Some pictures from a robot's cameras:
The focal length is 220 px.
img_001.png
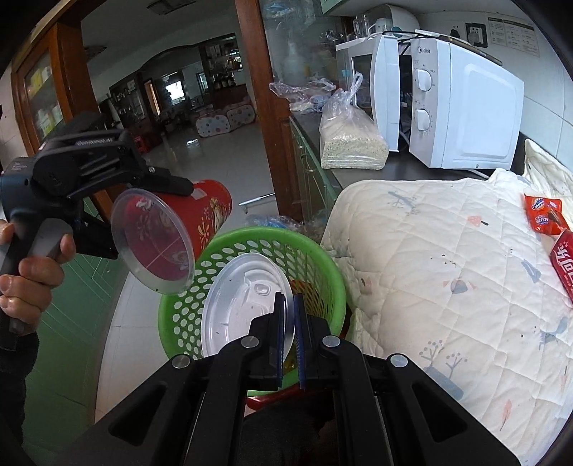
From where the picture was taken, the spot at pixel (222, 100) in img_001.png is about 371 centimetres away.
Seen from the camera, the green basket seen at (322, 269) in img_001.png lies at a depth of 31 centimetres.
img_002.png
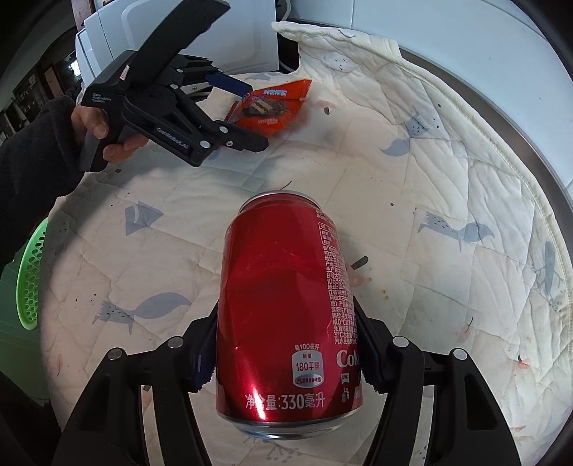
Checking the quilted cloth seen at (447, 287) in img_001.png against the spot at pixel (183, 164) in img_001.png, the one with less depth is the quilted cloth seen at (447, 287) in img_001.png.
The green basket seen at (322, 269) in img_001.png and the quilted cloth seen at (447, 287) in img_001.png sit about 18 centimetres from each other.
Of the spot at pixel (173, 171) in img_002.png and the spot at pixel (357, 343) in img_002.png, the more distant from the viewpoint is the spot at pixel (173, 171) in img_002.png.
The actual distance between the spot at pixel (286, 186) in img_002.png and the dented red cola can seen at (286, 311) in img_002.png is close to 13 centimetres.
